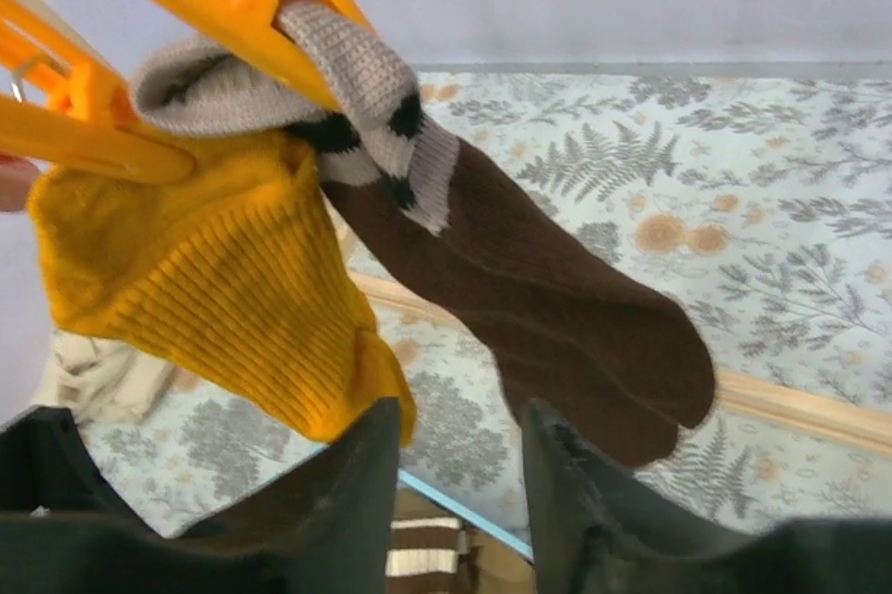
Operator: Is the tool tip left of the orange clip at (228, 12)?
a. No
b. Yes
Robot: a.
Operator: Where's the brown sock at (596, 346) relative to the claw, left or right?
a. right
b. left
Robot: a.
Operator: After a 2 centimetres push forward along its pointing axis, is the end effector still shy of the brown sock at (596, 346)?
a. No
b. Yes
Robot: b.
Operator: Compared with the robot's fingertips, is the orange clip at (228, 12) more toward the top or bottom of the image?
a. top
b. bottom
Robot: a.
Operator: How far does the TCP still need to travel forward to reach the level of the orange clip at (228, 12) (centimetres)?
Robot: 2.3 centimetres.
